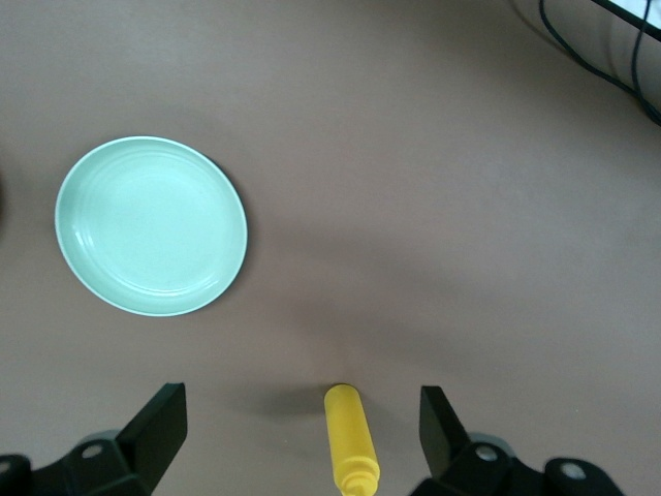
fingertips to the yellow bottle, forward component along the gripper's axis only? ~24.9 cm.
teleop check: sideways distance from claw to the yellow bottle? 3.3 cm to the right.
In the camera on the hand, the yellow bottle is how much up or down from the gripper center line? 17.6 cm down.
